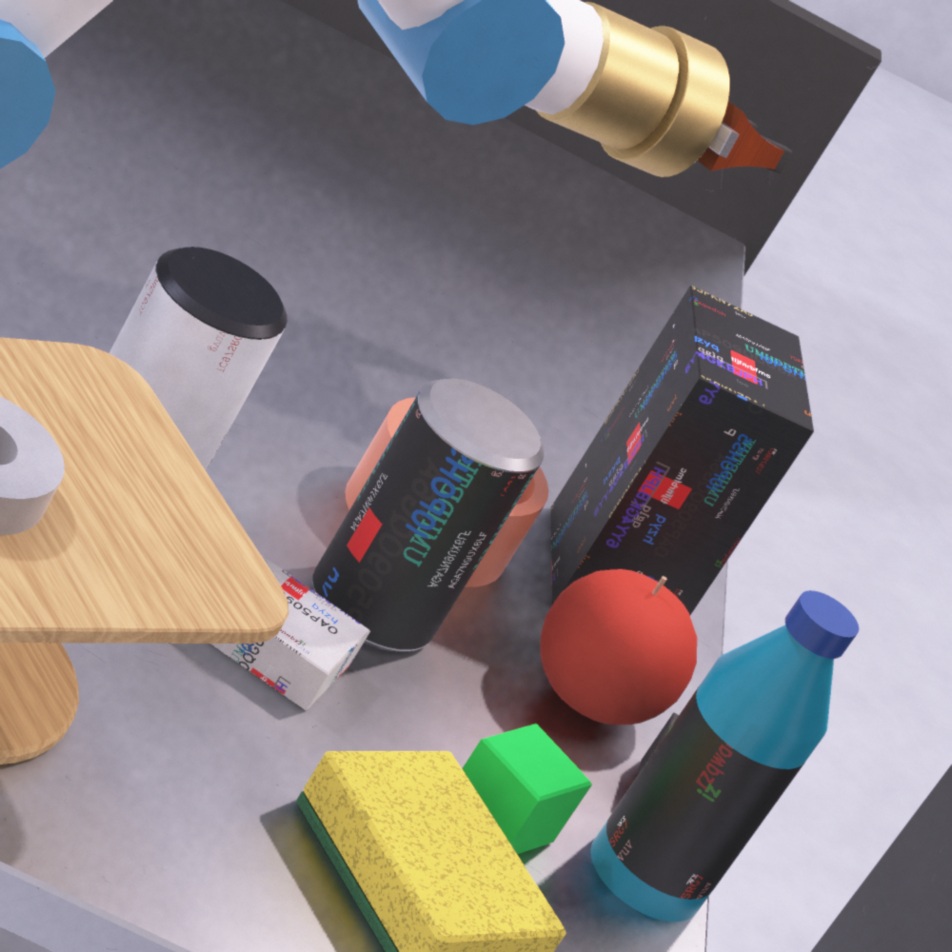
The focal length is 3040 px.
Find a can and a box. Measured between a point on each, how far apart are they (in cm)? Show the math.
Can: at (428, 512), depth ≈ 140.6 cm
Box: at (685, 452), depth ≈ 150.8 cm
Gap in the image plane ≈ 12.9 cm
Depth gap = 150.8 - 140.6 = 10.2 cm
Total distance = sqrt(gap in the image plane^2 + depth gap^2) = sqrt(12.9^2 + 10.2^2) = 16.4 cm
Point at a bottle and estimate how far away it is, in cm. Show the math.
Pixel: (724, 763)
Edges: (626, 903), (838, 601)
Span in pixels = sqrt((838 - 626)^2 + (903 - 601)^2) = 369 px
True span ≈ 17.2 cm
Depth = focal length * true span / span in pixels = 3040 * 17.2 / 369 = 141.7 cm
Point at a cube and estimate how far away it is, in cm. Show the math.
Pixel: (526, 785)
Edges: (488, 809), (568, 757)
Span in pixels = sqrt((568 - 488)^2 + (809 - 757)^2) = 95 px
True span ≈ 4.5 cm
Depth = focal length * true span / span in pixels = 3040 * 4.5 / 95 = 144.0 cm
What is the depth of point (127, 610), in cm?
119.1
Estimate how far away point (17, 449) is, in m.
1.21
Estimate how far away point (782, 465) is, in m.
1.51
